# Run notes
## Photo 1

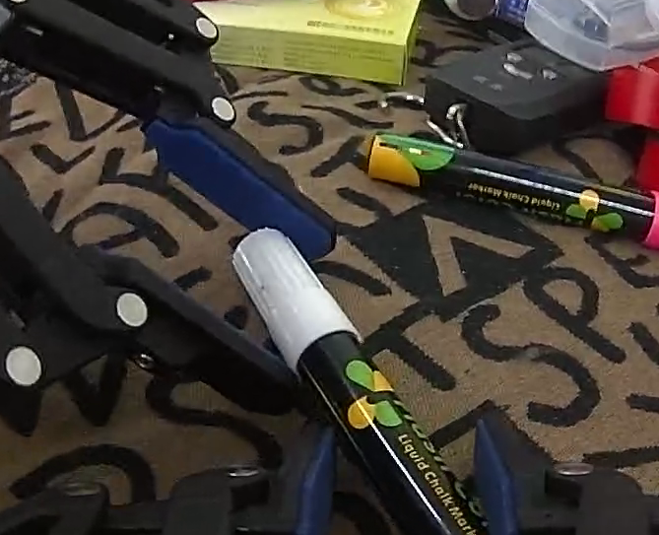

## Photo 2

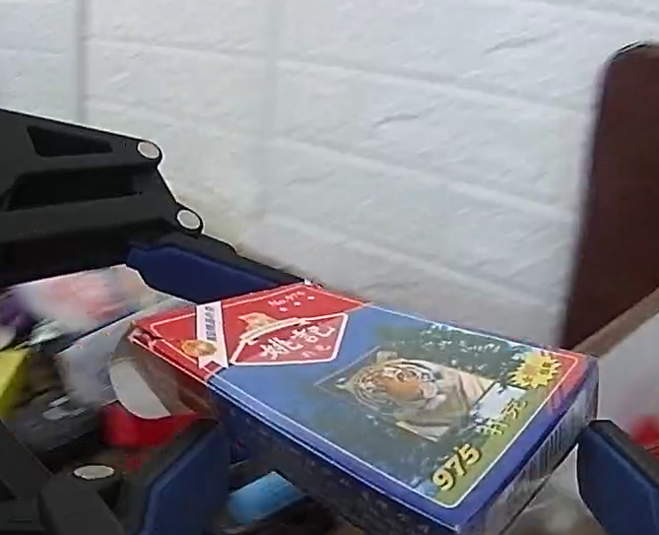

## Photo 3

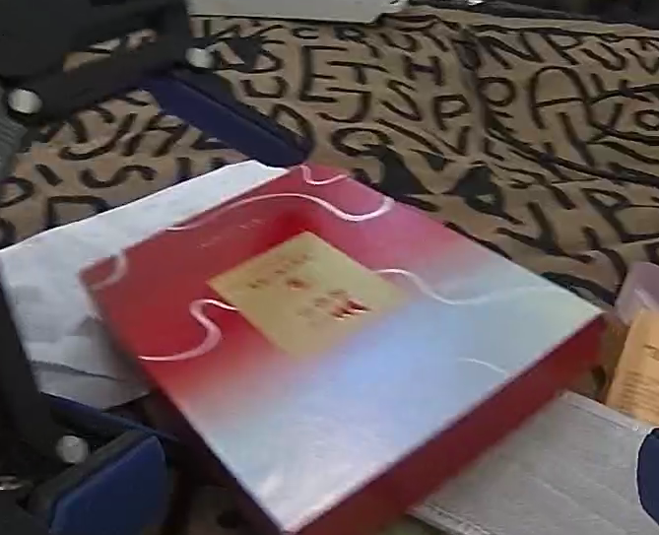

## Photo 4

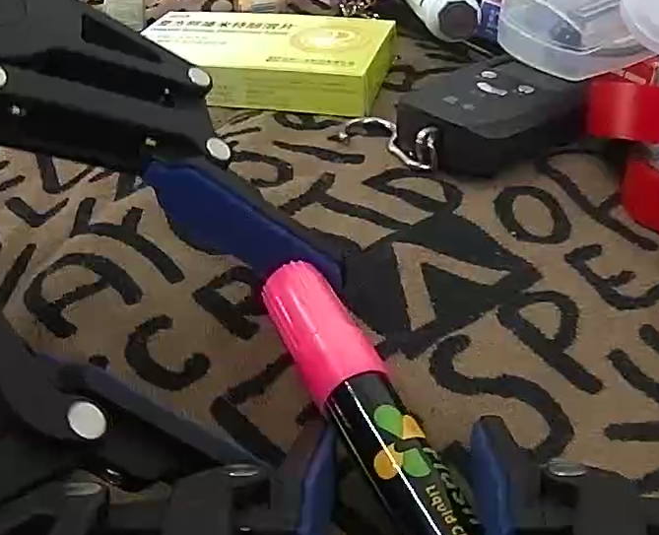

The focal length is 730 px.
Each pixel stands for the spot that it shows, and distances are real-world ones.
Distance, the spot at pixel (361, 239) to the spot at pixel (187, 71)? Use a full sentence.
As the crow flies, the spot at pixel (361, 239) to the spot at pixel (187, 71) is 6.9 centimetres.
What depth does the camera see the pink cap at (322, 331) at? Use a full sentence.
The range from the camera to the pink cap at (322, 331) is 15.9 centimetres.
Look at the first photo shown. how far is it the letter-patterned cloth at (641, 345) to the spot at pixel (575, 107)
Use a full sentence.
Going straight from the letter-patterned cloth at (641, 345) to the spot at pixel (575, 107) covers 9.8 centimetres.
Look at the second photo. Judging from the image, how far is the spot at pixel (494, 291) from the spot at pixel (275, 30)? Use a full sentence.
The distance of the spot at pixel (494, 291) from the spot at pixel (275, 30) is about 28.8 centimetres.
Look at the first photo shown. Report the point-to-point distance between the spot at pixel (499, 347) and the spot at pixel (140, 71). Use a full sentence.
The estimated distance from the spot at pixel (140, 71) to the spot at pixel (499, 347) is 10.8 centimetres.
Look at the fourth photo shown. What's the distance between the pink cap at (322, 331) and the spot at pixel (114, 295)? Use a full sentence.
The pink cap at (322, 331) and the spot at pixel (114, 295) are 6.9 centimetres apart.
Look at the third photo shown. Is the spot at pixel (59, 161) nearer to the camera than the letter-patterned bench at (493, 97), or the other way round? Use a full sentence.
Of the letter-patterned bench at (493, 97) and the spot at pixel (59, 161), the camera is closer to the spot at pixel (59, 161).
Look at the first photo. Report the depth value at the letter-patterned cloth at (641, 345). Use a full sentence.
The letter-patterned cloth at (641, 345) sits 18.1 centimetres from the camera.
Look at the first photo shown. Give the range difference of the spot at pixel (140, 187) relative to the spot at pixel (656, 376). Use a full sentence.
The spot at pixel (140, 187) sits deeper in the scene than the spot at pixel (656, 376), by 4.5 centimetres.
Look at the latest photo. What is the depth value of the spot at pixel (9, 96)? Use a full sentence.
The spot at pixel (9, 96) is at a depth of 15.0 centimetres.
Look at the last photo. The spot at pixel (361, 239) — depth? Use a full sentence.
The spot at pixel (361, 239) is at a depth of 21.2 centimetres.
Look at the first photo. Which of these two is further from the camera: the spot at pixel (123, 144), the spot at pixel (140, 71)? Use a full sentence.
Of the pair the spot at pixel (123, 144) and the spot at pixel (140, 71), the one farther out is the spot at pixel (123, 144).
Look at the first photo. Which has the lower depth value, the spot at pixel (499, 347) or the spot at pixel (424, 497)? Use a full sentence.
Comparing the spot at pixel (499, 347) with the spot at pixel (424, 497), the nearer to the camera is the spot at pixel (424, 497).
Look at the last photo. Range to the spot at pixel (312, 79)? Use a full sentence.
The spot at pixel (312, 79) lies at roughly 26.4 centimetres from the camera.
